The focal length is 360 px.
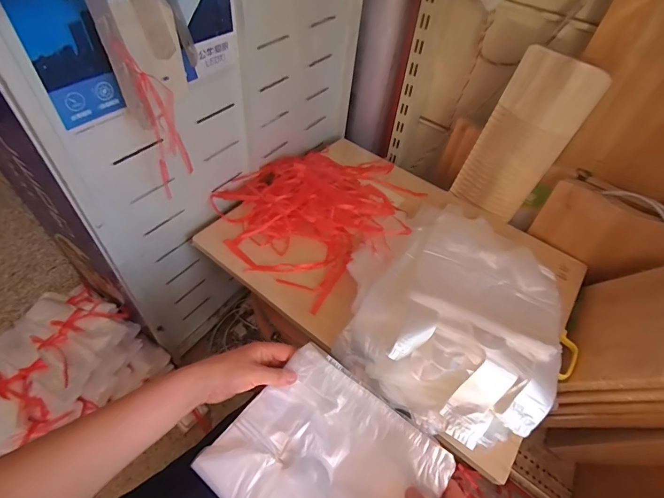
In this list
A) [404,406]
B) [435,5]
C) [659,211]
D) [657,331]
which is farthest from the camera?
[435,5]

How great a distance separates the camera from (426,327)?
511 mm

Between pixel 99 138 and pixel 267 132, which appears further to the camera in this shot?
pixel 267 132

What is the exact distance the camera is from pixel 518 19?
2.362ft

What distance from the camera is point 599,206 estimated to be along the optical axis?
0.699 m

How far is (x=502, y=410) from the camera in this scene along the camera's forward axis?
47.7cm

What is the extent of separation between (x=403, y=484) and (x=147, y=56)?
2.081ft

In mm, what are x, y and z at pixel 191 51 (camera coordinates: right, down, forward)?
(-209, -293, 543)

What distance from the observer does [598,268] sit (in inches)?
29.56

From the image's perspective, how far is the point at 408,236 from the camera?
27.30 inches

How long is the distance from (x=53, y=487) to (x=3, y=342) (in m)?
0.699

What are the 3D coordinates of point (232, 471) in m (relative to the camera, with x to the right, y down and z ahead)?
(-0.112, 0.251, 0.411)

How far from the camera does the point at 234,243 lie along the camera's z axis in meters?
0.714

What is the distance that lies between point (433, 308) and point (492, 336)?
3.40 inches

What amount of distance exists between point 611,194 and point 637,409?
376 mm

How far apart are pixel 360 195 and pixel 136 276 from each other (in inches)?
19.20

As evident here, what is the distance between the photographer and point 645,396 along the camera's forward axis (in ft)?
1.761

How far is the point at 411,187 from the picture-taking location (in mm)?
905

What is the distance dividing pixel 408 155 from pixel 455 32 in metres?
0.324

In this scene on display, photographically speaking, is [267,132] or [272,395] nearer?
[272,395]

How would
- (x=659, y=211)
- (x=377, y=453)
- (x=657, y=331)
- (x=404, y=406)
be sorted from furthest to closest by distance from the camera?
1. (x=659, y=211)
2. (x=657, y=331)
3. (x=404, y=406)
4. (x=377, y=453)

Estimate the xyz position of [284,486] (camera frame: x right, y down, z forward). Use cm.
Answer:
(-5.3, 26.4, 40.6)

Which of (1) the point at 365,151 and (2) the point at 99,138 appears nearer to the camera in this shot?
(2) the point at 99,138
